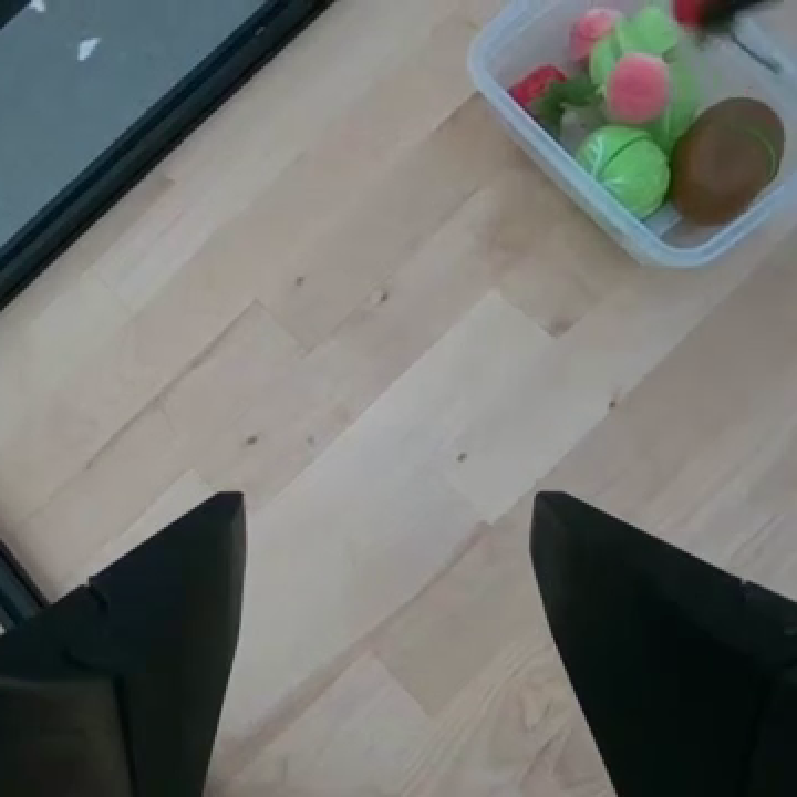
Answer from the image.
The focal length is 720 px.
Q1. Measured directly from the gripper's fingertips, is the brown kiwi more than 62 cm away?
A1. no

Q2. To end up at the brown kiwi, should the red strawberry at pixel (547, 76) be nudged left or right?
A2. right

